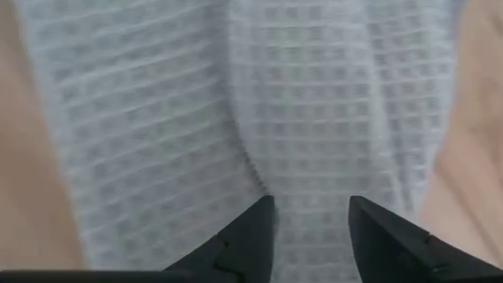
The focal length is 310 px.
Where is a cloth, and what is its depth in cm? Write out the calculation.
Location: (237, 89)
Opposite edges: (57, 151), (435, 151)
Size in pixels = 435 − 57 = 378 px
Actual size ≈ 14.2 cm
Depth = focal length × actual size / size in pixels = 310 × 14.2 / 378 = 11.6 cm
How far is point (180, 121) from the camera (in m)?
0.12
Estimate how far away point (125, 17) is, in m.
0.11
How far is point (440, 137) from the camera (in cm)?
12.7
